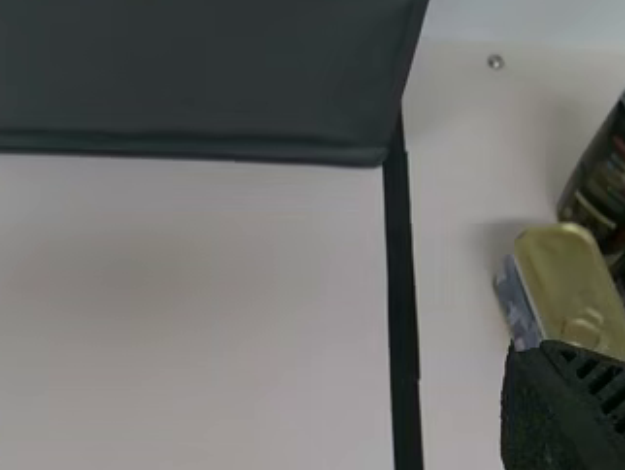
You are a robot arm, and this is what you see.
What depth does the camera see the spot at pixel (x=330, y=307) at? (in cm) Round it.
Answer: 49
Work out how far the spot at pixel (x=274, y=67) is from the spot at pixel (x=330, y=307). (in cm) Round it.
Answer: 15
what depth is the spot at pixel (x=274, y=67) at
(in cm) Round it.
Answer: 46
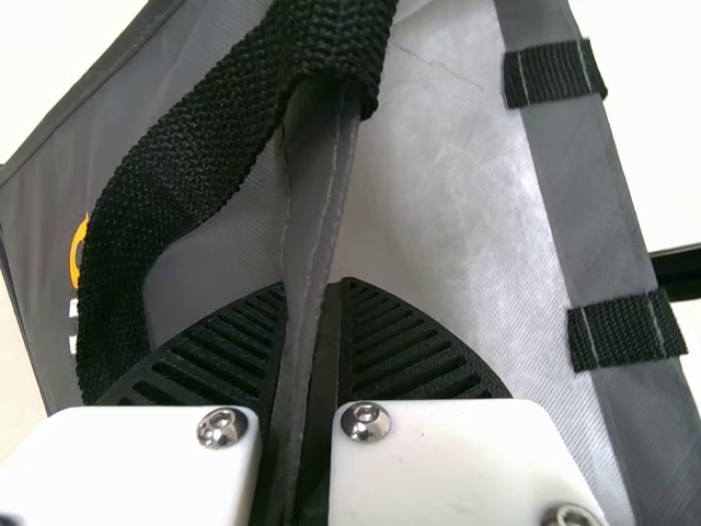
What depth does the camera see the spot at pixel (x=648, y=206) at? (in cm) Round it.
Answer: 33
Work out how far the spot at pixel (x=648, y=206) is from the spot at pixel (x=4, y=146). (in cm) Round it.
Answer: 55
what depth is the spot at pixel (x=19, y=19) at
(in cm) Round it.
Answer: 39
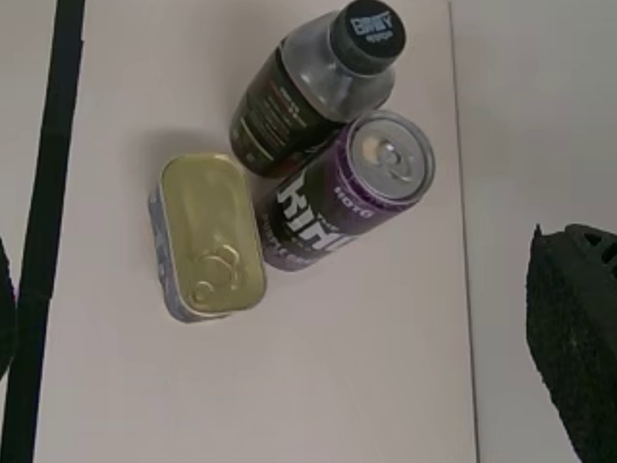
What depth does the camera see the spot at pixel (x=261, y=116) at? (in cm) Round it.
Answer: 48
Work out how far the spot at pixel (x=448, y=2) is from the spot at pixel (x=600, y=159). (in cm) Round it.
Answer: 25
what depth is the spot at pixel (x=151, y=58) at
(in cm) Round it.
Answer: 53
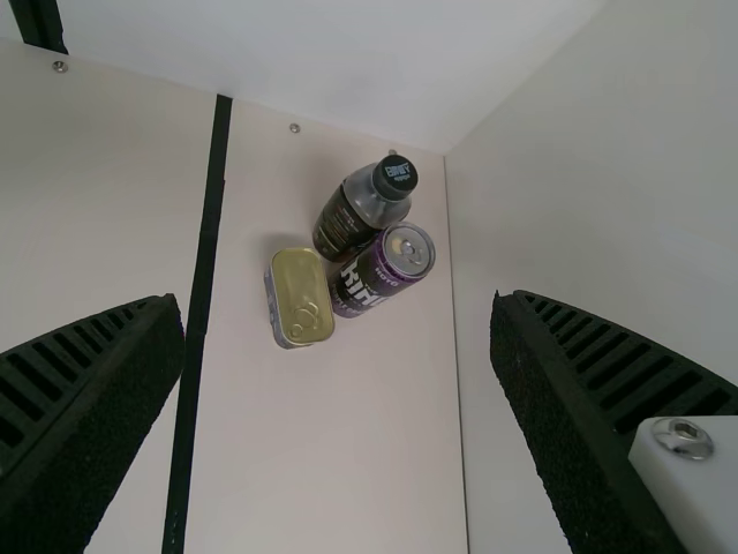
What depth does the camera see the spot at pixel (x=654, y=214) at? (in cm) Round it.
Answer: 36
Work out how far the spot at pixel (x=69, y=515) is from the spot at pixel (x=270, y=471). (in cm) Round it.
Answer: 41
what depth is the spot at pixel (x=384, y=211) at
(in cm) Round it.
Answer: 43
